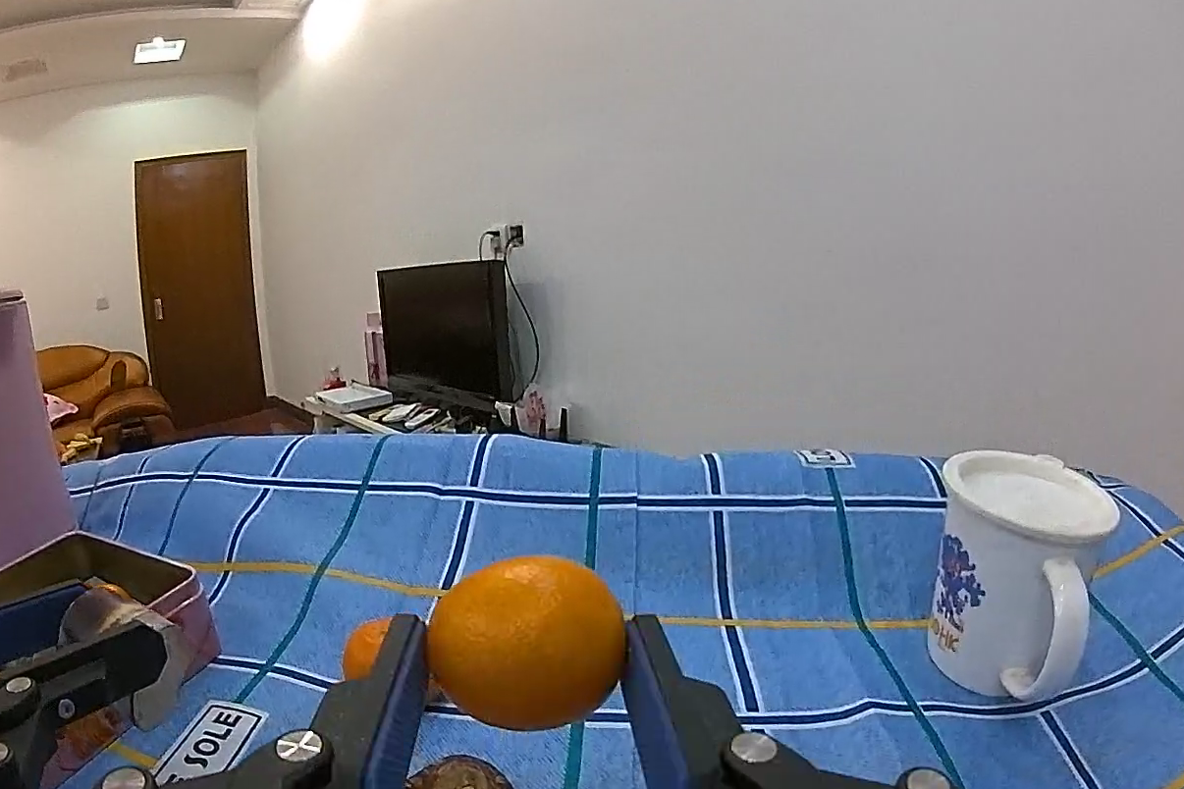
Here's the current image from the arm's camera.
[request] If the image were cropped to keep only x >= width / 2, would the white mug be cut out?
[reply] no
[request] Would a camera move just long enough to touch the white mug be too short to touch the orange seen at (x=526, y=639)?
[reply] no
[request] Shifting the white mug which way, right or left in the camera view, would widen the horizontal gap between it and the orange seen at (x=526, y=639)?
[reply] right
